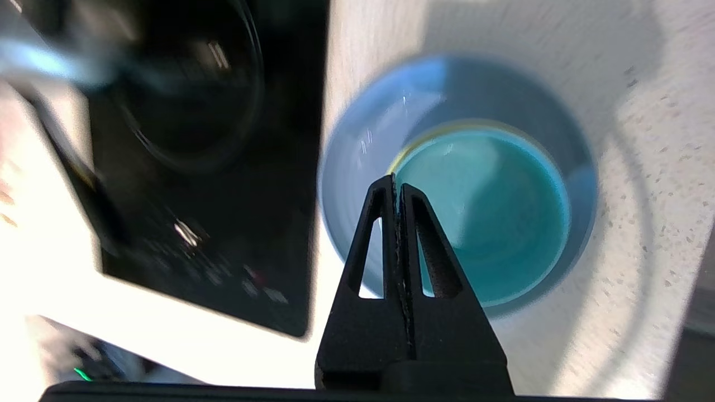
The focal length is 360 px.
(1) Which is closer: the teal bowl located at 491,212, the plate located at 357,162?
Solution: the teal bowl
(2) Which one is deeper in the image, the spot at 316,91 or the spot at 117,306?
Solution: the spot at 117,306
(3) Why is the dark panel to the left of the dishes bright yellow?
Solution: It isn't yellow; it's black.
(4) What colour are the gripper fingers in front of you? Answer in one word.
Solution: Black
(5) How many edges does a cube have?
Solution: A cube has twelve edges.
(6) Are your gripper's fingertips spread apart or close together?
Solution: The fingertips are close together.
